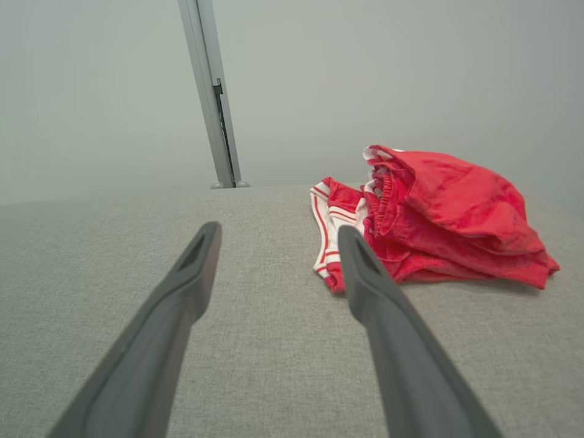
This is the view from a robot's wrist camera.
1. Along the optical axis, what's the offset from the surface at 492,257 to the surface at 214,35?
14.2 inches
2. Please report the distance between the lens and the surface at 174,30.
24.4 inches
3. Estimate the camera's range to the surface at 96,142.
30.2 inches
